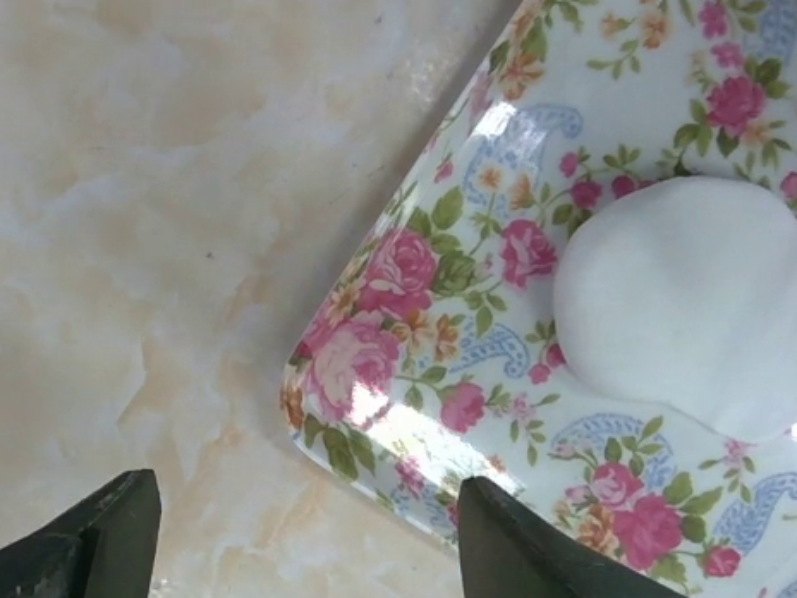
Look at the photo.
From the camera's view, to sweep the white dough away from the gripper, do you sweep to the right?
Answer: yes
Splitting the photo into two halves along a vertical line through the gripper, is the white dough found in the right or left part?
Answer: right
